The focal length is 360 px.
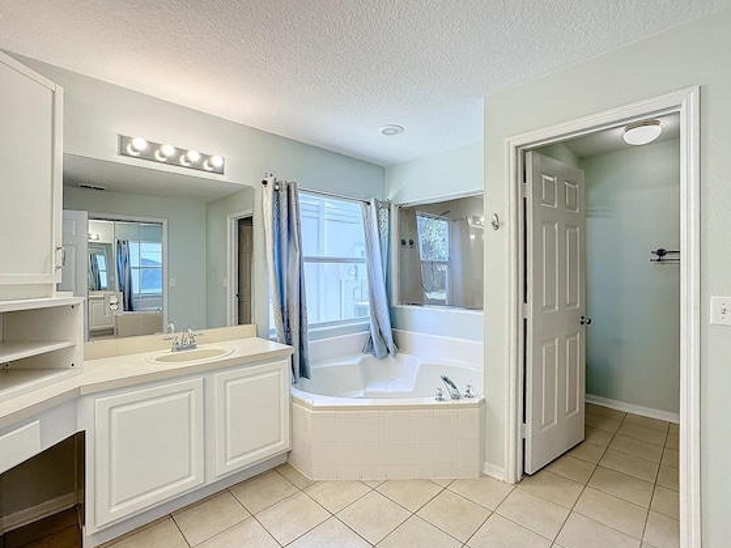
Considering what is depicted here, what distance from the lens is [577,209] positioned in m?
2.54

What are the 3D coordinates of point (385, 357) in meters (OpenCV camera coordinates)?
(0.20, 0.82, 3.54)

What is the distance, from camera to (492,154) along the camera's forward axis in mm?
2200

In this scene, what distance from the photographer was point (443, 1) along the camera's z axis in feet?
4.66

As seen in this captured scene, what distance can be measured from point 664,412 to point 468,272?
203 centimetres

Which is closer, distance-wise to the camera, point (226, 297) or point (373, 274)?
point (226, 297)

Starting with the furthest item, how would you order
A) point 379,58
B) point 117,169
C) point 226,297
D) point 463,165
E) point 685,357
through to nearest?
point 463,165 > point 226,297 > point 117,169 > point 379,58 > point 685,357

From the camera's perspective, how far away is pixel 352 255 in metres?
3.72

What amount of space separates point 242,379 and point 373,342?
5.11ft

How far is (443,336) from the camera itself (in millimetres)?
3354

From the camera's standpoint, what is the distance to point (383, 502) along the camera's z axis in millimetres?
1996

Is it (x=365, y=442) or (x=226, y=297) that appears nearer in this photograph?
(x=365, y=442)

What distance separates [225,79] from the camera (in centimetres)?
204

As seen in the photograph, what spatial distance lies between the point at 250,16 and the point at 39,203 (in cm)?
120

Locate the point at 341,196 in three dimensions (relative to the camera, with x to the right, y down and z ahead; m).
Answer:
(-0.21, -0.71, 3.35)

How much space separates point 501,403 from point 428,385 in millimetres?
1127

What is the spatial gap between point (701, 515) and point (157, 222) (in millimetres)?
3246

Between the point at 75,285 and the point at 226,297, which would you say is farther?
the point at 226,297

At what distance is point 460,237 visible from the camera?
3466 mm

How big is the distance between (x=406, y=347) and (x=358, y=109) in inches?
88.2

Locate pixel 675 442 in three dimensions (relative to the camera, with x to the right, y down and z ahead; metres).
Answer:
(2.30, 1.25, 2.61)

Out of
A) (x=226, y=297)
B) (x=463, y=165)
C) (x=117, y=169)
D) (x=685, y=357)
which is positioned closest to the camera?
(x=685, y=357)

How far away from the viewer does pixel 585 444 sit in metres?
2.62
